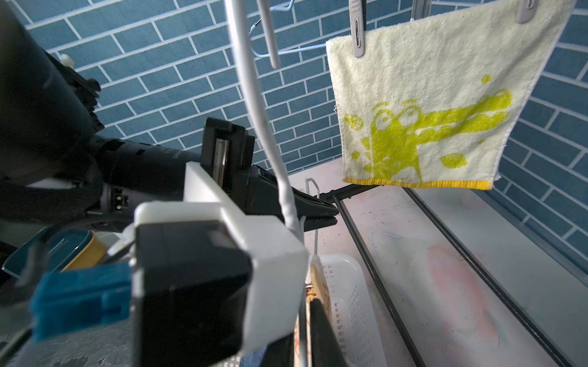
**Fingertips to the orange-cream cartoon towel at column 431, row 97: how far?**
11.8 inches

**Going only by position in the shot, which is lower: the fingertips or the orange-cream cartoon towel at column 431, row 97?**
the fingertips

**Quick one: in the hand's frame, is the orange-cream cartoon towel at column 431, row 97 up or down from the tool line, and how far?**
2.7 inches up

